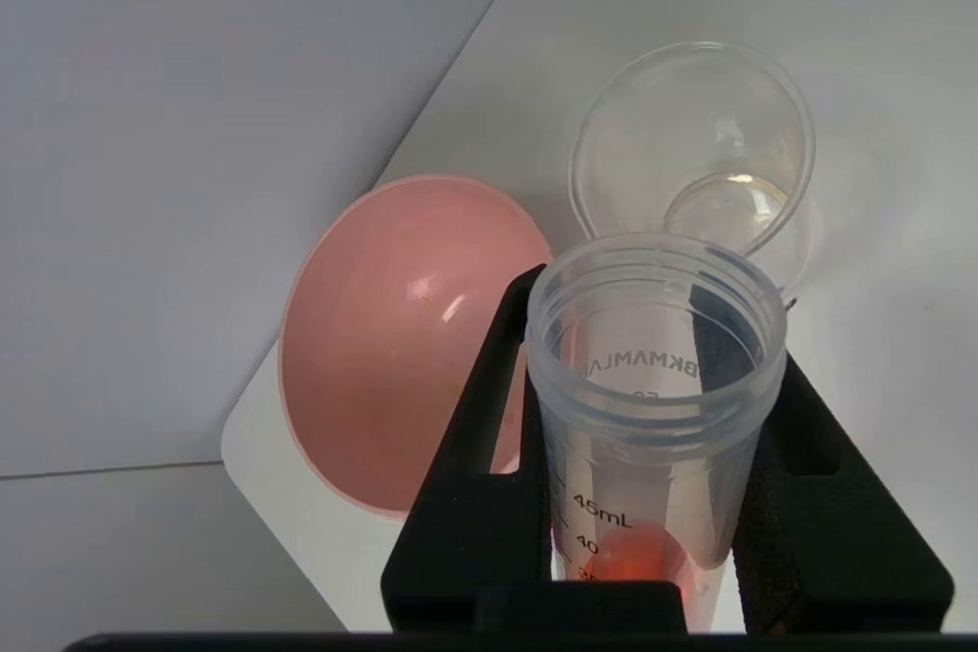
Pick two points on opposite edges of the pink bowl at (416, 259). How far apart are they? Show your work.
Actual span ≈ 14.7 cm
Opposite edges: (311, 467), (472, 180)
Span in the image = √((472 - 311)² + (467 - 180)²) = 329 px
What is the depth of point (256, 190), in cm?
31.8
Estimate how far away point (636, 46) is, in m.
0.327
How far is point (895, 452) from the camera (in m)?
0.254
